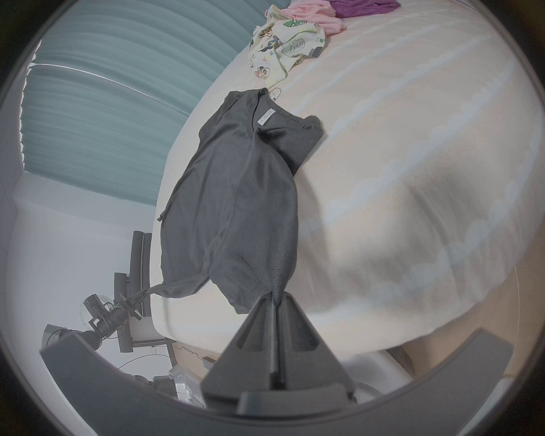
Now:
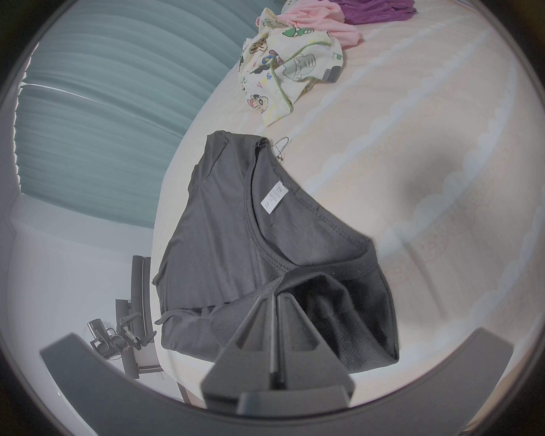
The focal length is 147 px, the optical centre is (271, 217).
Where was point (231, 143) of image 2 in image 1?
[242, 98]
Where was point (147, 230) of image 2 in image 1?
[148, 207]
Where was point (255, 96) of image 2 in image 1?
[261, 68]
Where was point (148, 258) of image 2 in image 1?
[149, 234]
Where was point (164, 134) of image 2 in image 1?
[170, 111]
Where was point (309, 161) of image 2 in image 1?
[293, 100]
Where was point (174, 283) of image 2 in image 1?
[179, 223]
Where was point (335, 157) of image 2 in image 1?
[309, 95]
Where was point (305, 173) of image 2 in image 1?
[290, 106]
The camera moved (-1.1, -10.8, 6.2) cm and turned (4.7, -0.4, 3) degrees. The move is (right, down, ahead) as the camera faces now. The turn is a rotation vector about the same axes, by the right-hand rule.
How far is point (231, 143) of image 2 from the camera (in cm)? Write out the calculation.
Match in image 1: (242, 98)
Lens distortion: too large to triangulate
Depth ≈ 24.0 cm
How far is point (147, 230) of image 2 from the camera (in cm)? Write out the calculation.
Match in image 1: (148, 207)
Lens distortion: too large to triangulate
Depth ≈ 195.8 cm
